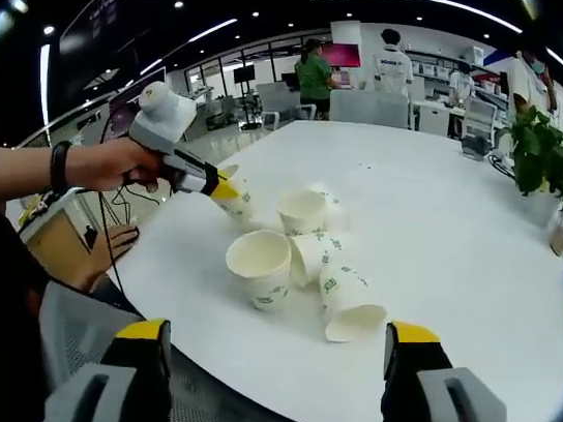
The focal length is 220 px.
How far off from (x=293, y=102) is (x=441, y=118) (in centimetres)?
177.8

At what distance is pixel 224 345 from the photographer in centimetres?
22.9

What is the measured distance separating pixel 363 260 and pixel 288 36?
514.2cm

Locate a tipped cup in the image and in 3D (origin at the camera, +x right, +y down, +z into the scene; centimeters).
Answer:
(348, 307), at (6.6, 9.4, 19.1)

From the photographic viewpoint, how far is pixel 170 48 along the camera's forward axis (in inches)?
131.51

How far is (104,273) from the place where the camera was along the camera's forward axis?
353mm

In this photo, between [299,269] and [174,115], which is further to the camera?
[299,269]

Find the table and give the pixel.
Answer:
(441, 264)

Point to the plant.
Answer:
[549, 160]

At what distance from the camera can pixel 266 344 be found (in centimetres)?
22.8

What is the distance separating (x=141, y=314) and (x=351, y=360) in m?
0.318

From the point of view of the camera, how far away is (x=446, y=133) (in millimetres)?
1931

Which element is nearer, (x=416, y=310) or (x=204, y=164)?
(x=416, y=310)

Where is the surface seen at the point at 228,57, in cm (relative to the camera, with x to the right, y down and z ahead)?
(-125.8, -373.1, 418.8)

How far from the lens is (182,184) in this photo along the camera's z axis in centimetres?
25.5

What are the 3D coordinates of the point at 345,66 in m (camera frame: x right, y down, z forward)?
(0.800, -1.802, 2.195)

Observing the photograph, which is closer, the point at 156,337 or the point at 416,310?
the point at 156,337

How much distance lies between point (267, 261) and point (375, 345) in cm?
17.0

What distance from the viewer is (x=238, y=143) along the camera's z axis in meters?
3.230

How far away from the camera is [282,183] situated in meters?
0.564
